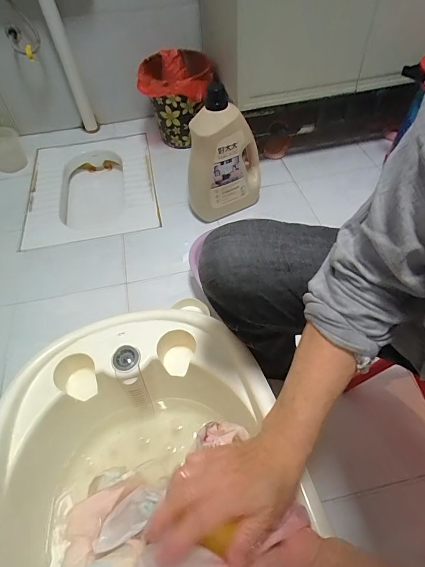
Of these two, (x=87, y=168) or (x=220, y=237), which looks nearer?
(x=220, y=237)

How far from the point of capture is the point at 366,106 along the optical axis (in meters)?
1.123

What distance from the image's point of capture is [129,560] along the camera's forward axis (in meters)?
0.504

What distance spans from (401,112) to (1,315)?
1.363 m

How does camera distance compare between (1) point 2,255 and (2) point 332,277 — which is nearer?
(2) point 332,277

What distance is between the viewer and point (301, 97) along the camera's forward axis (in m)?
1.042

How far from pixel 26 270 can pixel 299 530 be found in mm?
968

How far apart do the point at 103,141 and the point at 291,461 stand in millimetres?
1392

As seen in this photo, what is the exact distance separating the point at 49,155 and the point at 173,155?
0.477m

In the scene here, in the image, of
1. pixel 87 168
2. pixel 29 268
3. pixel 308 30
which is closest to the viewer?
pixel 308 30

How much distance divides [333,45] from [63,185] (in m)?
1.011

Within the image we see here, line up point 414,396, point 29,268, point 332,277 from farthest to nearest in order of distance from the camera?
point 29,268
point 414,396
point 332,277

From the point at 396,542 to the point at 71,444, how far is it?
1.897 feet

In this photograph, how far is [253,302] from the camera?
1.332 ft

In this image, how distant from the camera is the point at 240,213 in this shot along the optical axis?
1.116 metres

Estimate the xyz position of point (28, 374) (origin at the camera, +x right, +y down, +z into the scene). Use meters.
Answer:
(-0.298, 0.146, 0.566)

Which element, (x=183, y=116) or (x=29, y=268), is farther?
(x=183, y=116)

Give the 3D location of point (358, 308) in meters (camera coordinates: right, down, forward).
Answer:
(0.137, 0.024, 0.328)

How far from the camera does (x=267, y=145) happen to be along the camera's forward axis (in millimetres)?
1197

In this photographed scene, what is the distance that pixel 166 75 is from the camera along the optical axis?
1229mm

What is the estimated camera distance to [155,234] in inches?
42.76

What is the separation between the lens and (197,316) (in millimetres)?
630

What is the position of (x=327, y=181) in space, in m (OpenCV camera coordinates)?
(0.412, -0.366, 1.257)
